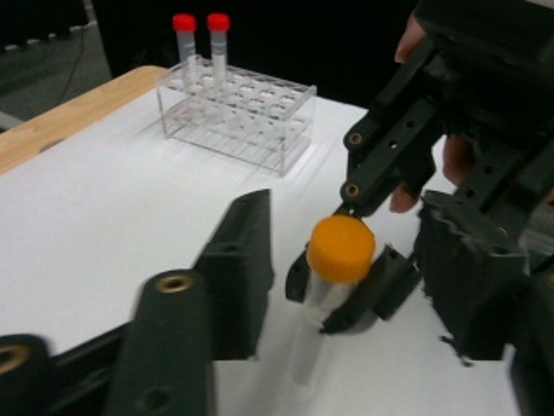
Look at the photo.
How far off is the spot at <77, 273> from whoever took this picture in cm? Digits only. 31.0
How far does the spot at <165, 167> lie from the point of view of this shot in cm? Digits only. 41.4
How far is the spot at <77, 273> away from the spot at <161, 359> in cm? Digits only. 29.2
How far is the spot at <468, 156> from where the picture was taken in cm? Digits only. 17.7
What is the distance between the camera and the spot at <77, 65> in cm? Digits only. 199.1
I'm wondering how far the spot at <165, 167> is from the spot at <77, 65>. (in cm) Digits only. 193.2
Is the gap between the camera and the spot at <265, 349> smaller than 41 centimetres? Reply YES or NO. YES.
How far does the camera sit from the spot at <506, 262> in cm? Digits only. 6.7
